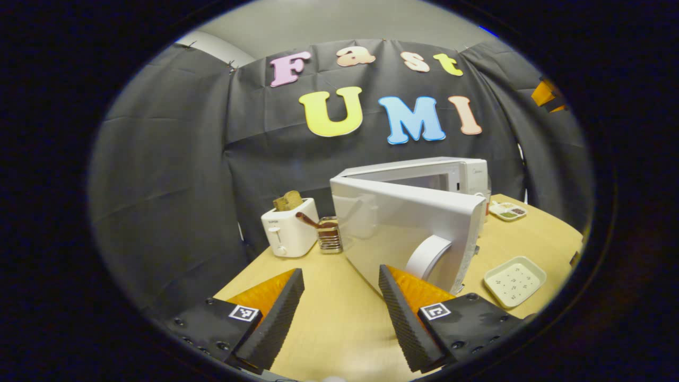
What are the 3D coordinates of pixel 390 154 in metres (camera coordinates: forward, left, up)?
(0.844, -0.269, 0.231)

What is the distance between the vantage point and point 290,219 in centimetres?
48.4

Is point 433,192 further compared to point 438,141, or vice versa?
point 438,141

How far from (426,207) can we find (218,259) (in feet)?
3.008

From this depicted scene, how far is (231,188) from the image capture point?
0.807 m

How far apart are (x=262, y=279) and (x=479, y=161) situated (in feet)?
2.367

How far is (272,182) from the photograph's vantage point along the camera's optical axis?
85.7 centimetres

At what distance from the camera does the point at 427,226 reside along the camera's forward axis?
0.457ft

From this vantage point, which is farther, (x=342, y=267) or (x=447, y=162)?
(x=342, y=267)

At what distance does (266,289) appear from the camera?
9.8 centimetres

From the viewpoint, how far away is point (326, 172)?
853 millimetres

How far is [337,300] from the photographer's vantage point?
306 mm

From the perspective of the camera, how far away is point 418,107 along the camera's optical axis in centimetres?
78.2

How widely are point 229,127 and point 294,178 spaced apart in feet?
1.830

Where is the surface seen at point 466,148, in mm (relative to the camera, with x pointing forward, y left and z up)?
(779, -765, 305)

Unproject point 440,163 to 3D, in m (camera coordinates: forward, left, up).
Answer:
(0.384, -0.266, 0.090)

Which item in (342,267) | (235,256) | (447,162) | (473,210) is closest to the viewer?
(473,210)

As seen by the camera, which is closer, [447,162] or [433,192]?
[433,192]

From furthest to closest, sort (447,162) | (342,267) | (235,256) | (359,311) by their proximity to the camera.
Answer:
(235,256), (342,267), (447,162), (359,311)

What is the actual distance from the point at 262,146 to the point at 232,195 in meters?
0.351

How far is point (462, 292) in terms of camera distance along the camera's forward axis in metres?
0.227

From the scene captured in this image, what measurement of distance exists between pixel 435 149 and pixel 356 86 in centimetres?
61.1

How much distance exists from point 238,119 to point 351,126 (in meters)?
0.679
